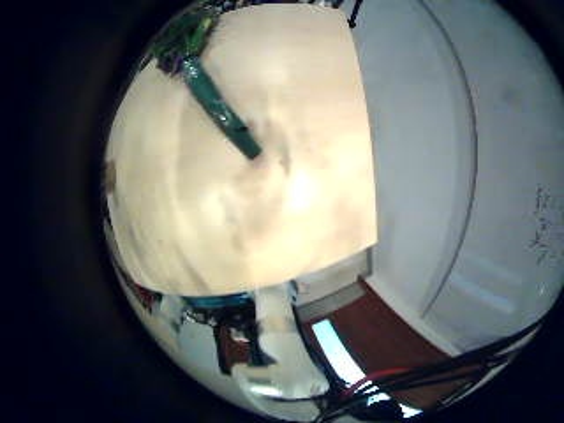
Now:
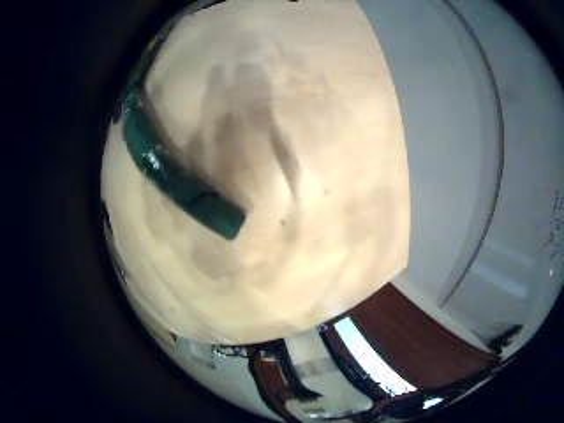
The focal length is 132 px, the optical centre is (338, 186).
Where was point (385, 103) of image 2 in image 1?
[356, 108]
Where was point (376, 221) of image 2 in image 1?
[343, 183]
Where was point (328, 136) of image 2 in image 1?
[316, 121]
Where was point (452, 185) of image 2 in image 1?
[430, 190]
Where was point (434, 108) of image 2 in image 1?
[417, 122]
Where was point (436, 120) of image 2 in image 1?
[417, 132]
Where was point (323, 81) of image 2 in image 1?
[318, 92]
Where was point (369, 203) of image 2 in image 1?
[338, 168]
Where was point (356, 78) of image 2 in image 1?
[338, 92]
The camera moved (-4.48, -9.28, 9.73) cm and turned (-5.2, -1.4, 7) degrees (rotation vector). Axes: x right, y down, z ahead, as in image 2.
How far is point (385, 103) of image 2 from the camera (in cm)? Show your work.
Match in image 1: (356, 108)
Lens distortion: too large to triangulate
Depth by eye ~ 16.9 cm
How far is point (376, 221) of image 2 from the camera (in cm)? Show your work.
Match in image 1: (343, 183)
Lens distortion: small
Without the rotation = (343, 183) rotated by (5.2, 1.4, -7) degrees = (345, 170)
Parallax in y = 170 - 221 = -51 px
Pixels from centre = 170 - 186 = -16 px
Depth = (focal length * move down - pixels from centre * move ahead) / parallax = (132 * (-9.28) - (-16) * 9.73) / (-51) = (-1224.96 - (-155.68)) / (-51) = -1069.28 / (-51) = 21.0 cm
